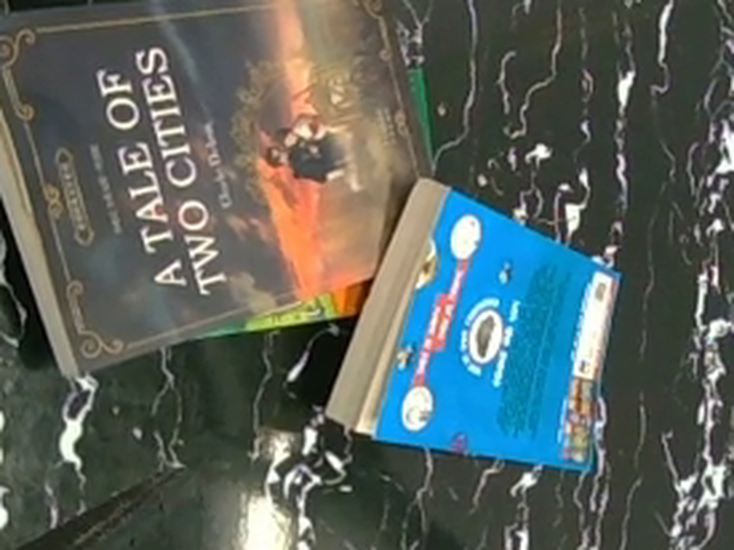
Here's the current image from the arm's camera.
How much distance separates the camera from pixel <268, 137>, in centimetres? Answer: ~50.7cm
How far does the camera sit from pixel <41, 54>, in centimetres? Answer: ~44.5cm
Give an estimate of the distance between pixel <407, 436> and pixel <41, 54>. (in centimetres) Answer: ~24.2cm
Estimate the distance from the camera to pixel <420, 409>. (in centimetres) Answer: ~53.7cm
what depth is pixel <332, 543> at
(in centimetres) Answer: ~56.3cm
What's nearer the camera in this picture, pixel <711, 86> or pixel <86, 439>? Answer: pixel <86, 439>
How far away does pixel <407, 436> sit from the point where this was shot, in centimetres? Answer: ~53.3cm
Can you estimate how far pixel <332, 543> is from pixel <711, 86>, in centimetres? Answer: ~45.9cm
